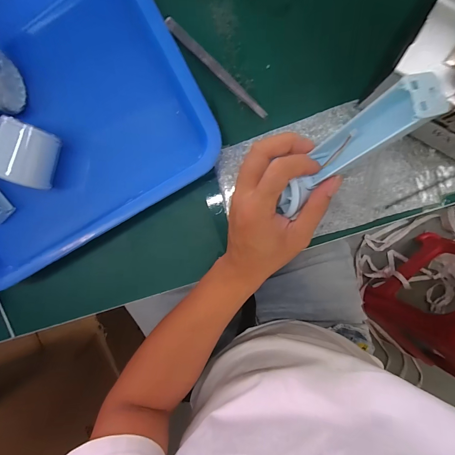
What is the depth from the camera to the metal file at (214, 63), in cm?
29.0
